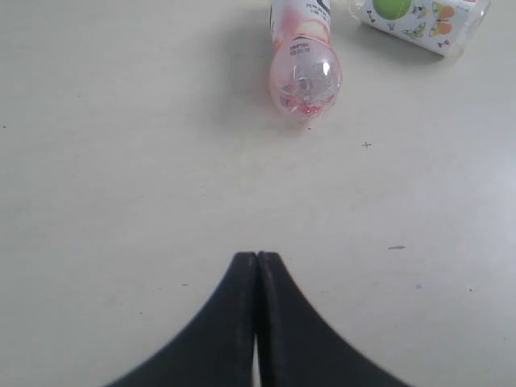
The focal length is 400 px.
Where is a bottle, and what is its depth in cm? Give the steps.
Location: (305, 76)
Endpoints: (272, 61), (338, 61)
Size in pixels = 338 - 272 = 66 px
Real size ≈ 5.8 cm
Depth = focal length × real size / size in pixels = 400 × 5.8 / 66 = 35.2 cm
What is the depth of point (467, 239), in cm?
31.9
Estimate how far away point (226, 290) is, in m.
0.091
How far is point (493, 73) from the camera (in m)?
0.454
